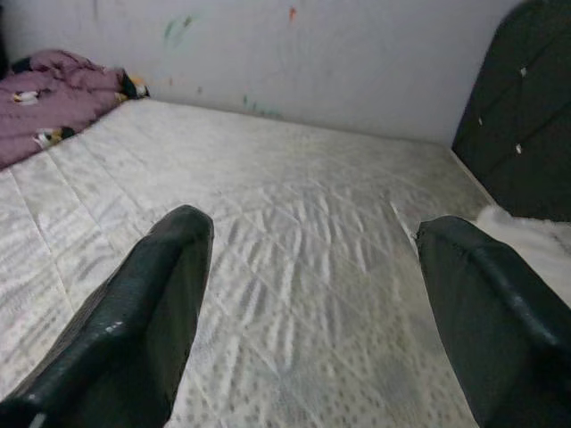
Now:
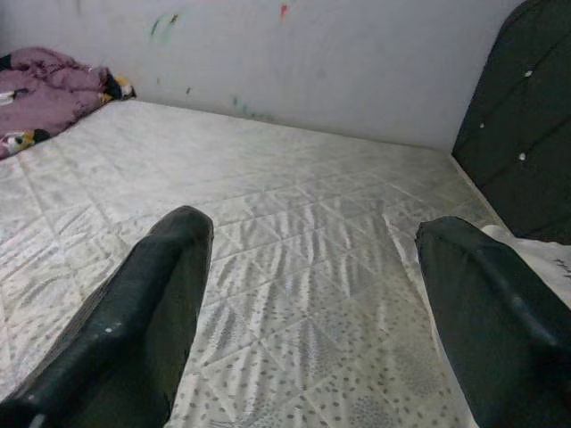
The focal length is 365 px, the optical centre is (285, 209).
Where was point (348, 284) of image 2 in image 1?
[364, 262]
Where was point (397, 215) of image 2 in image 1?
[403, 203]
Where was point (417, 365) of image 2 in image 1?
[429, 328]
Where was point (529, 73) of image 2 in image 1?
[524, 70]
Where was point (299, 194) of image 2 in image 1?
[312, 185]
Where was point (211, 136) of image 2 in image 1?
[225, 133]
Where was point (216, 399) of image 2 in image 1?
[258, 355]
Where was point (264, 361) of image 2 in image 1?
[296, 326]
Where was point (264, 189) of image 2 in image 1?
[280, 180]
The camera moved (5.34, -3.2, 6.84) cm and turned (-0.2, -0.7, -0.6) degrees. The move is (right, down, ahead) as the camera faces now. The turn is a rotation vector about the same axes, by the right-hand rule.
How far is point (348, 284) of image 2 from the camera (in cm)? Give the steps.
Same point in image 1: (364, 262)
Lens distortion: small
Corrected for the turn = (364, 262) rotated by (0.2, 0.7, 0.6) degrees = (368, 262)
Disparity in y = 262 - 284 = -22 px
Pixels from centre = 262 - 209 = 53 px
Depth = (focal length * move down - pixels from centre * move ahead) / disparity = (365 * (-3.2) - 53 * 6.84) / (-22) = (-1168 - 362.52) / (-22) = -1530.52 / (-22) = 69.6 cm
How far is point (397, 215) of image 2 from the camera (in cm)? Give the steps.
Same point in image 1: (403, 203)
Lens distortion: small
Corrected for the turn = (403, 203) rotated by (0.2, 0.7, 0.6) degrees = (408, 203)
Disparity in y = 203 - 215 = -12 px
Pixels from centre = 203 - 209 = -6 px
Depth = (focal length * move down - pixels from centre * move ahead) / disparity = (365 * (-3.2) - (-6) * 6.84) / (-12) = (-1168 - (-41.04)) / (-12) = -1126.96 / (-12) = 93.9 cm
